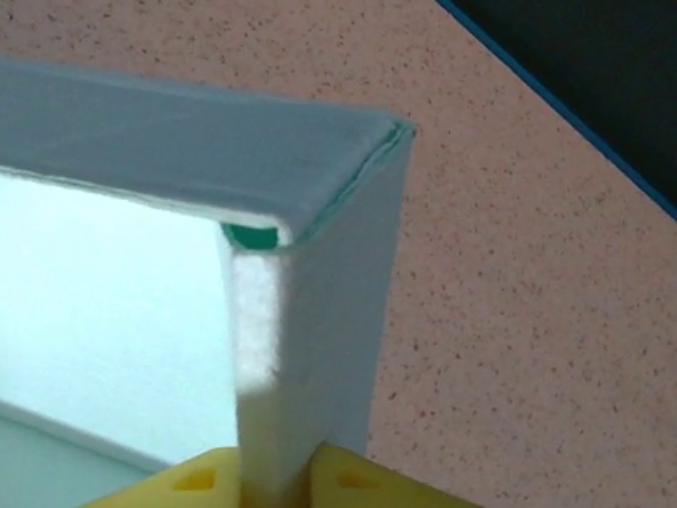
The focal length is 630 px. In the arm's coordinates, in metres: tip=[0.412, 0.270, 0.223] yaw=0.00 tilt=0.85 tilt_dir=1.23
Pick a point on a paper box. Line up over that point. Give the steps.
Paper box: at (96, 278)
Where the gripper would land: (273, 481)
Error right in the picture ≈ -0.025 m
Error up in the picture ≈ 0.040 m
Picture right, in the arm's axes = (cos(yaw), sin(yaw)) = (cos(0.00), sin(0.00)) = (1.000, 0.000)
Picture up, in the arm's axes = (-sin(yaw), cos(yaw)) = (0.000, 1.000)
Move = error right * picture right + error up * picture up = -0.025 * (1.000, 0.000) + 0.040 * (0.000, 1.000) = (-0.025, 0.040) m
Goal = tip + move = (0.412, 0.270) + (-0.025, 0.040) = (0.387, 0.310) m
Distance to move = sqrt((-0.025)^2 + 0.040^2) = 0.047 m
Lined up before moving (within 0.02 m)? 0.047 >= 0.02, so no
